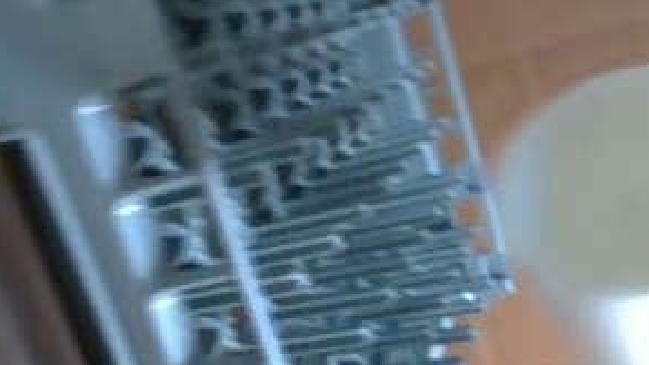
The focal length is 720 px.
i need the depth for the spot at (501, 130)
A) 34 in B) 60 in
A) 34 in
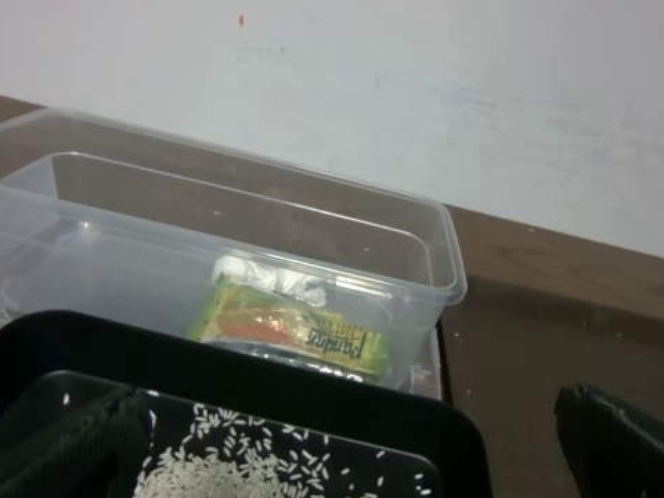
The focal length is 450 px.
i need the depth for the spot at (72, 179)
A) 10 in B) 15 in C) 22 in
B) 15 in
